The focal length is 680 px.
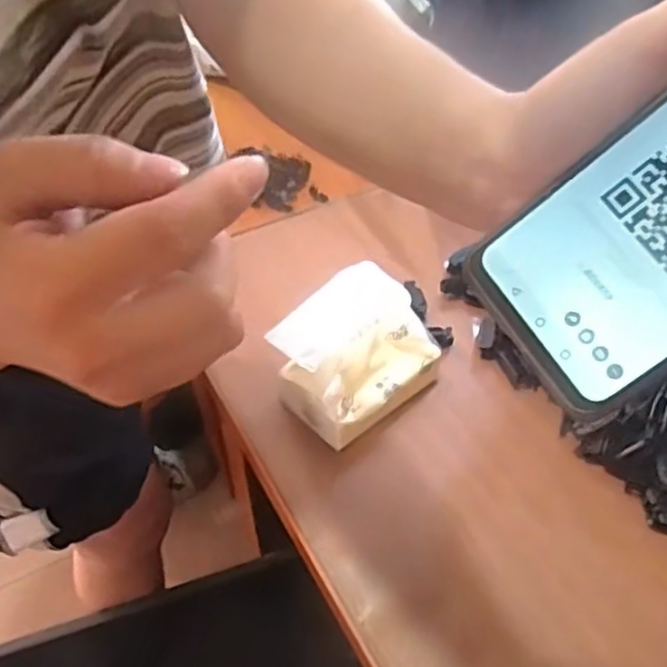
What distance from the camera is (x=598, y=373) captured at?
0.231m

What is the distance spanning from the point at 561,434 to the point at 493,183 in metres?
0.422

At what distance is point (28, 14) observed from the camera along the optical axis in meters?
0.328

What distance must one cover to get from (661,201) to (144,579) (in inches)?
29.58

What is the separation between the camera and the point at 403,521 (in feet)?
1.844

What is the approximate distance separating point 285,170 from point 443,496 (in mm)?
519

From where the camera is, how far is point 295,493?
56.9cm

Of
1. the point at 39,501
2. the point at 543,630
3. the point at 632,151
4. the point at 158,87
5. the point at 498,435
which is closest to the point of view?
the point at 632,151

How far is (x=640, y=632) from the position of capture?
49.6cm

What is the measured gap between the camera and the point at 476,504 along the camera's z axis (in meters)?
0.575

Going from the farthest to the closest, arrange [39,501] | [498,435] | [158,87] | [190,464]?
[190,464]
[498,435]
[39,501]
[158,87]

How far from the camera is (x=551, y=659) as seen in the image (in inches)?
19.23

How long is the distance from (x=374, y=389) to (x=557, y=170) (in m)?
0.381

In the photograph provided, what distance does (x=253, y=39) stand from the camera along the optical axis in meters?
0.365

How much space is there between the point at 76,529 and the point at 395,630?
299mm

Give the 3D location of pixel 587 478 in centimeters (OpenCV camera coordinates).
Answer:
(22.5, 12.9, 59.1)

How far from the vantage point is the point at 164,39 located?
16.52 inches

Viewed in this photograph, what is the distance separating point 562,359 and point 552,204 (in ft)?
0.184

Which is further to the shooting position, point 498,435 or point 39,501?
point 498,435

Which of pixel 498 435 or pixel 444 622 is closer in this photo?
pixel 444 622

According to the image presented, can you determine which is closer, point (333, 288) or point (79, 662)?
point (333, 288)

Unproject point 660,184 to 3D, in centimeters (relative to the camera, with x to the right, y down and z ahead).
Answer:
(11.1, -5.0, 23.2)

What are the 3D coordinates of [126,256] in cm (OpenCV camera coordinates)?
(-5.8, -2.1, 19.6)
